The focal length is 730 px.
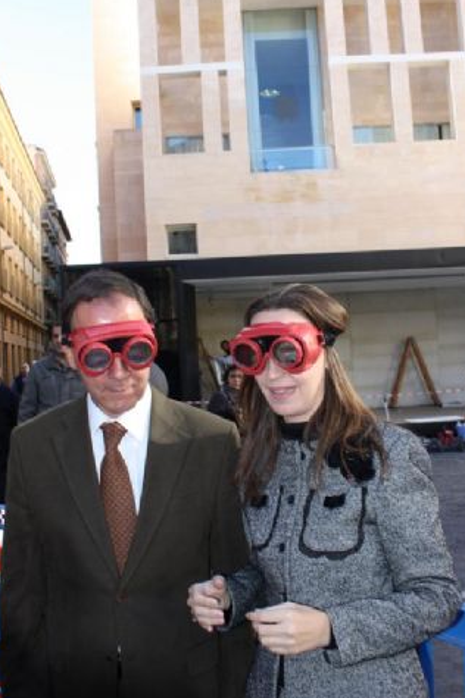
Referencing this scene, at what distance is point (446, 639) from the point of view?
2.20 meters

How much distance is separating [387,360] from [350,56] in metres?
10.2

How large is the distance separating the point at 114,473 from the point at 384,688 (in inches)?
36.4

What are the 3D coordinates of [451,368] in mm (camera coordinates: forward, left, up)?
(23664, -7016, -607)

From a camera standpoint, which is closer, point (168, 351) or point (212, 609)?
point (212, 609)

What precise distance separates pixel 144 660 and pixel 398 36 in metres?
28.3

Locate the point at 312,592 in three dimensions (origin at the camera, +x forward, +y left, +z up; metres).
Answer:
(1.74, -0.19, -0.57)

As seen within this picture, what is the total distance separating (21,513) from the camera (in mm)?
2206

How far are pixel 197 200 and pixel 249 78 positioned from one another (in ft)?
17.6

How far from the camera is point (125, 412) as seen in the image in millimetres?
2217

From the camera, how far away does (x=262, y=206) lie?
22924 mm

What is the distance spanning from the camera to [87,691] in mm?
2084

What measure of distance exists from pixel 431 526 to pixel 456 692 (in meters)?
3.17

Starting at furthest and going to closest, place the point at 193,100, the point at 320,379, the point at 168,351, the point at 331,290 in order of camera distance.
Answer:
the point at 193,100
the point at 331,290
the point at 168,351
the point at 320,379

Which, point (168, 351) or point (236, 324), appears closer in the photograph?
point (168, 351)

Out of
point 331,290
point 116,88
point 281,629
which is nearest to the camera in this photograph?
point 281,629

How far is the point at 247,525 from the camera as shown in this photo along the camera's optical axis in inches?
77.2

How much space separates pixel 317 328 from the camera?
6.32ft

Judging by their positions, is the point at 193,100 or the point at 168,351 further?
the point at 193,100

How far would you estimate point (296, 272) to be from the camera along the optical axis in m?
17.3

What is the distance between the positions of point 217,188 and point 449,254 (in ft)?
27.3

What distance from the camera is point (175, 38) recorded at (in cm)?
2638

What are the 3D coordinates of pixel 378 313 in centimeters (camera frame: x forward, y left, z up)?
(2352, -469, 114)
